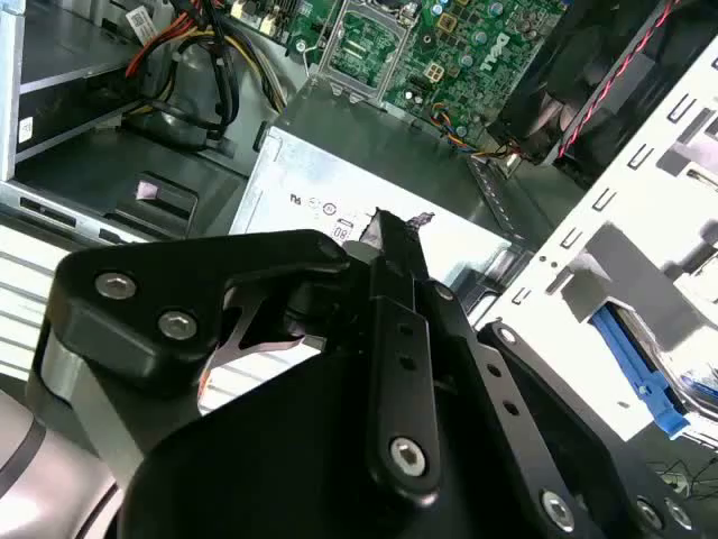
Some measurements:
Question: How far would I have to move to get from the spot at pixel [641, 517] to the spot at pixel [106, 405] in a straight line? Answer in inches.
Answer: ~3.5 in

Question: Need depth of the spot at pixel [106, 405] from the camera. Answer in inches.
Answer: ~2.7 in

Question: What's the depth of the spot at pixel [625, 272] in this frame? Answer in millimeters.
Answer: ~348 mm

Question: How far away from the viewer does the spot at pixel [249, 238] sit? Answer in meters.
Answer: ~0.103 m

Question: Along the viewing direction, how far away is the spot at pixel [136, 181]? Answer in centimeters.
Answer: ~21.6 cm

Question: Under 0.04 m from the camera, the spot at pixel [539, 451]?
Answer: no

